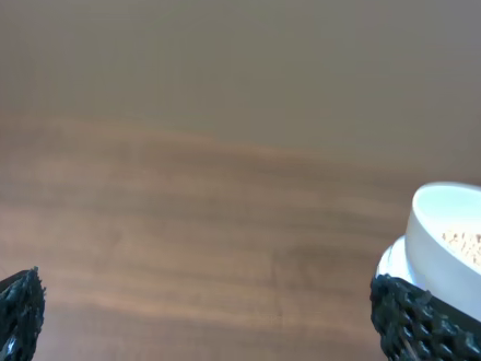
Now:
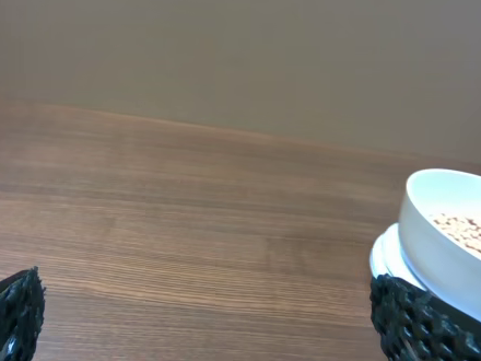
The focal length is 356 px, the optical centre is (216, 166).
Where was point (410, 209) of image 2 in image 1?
[416, 225]
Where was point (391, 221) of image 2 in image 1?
[397, 236]
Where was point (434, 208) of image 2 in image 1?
[441, 224]
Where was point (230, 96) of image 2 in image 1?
[234, 111]
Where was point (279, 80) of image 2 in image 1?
[283, 95]
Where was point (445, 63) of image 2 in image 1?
[447, 80]
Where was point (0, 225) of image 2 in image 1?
[8, 239]
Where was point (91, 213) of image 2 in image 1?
[98, 227]
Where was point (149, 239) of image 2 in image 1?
[155, 253]
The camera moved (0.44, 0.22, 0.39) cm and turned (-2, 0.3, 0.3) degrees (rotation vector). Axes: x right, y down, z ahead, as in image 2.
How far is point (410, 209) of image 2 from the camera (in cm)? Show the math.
Same point in image 1: (416, 225)
Lens distortion: small
With the camera's turn undone = (416, 225) rotated by (2, -0.3, -0.3) degrees = (413, 211)
Disparity in x = 413 − 410 = 3 px, too small to triangulate
Estimated depth ≈ 29.5 cm
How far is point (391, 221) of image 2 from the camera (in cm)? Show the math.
Same point in image 1: (397, 236)
Lens distortion: small
With the camera's turn undone = (397, 236) rotated by (2, -0.3, -0.3) degrees = (394, 222)
Disparity in x = 394 − 391 = 3 px, too small to triangulate
Estimated depth ≈ 44.8 cm
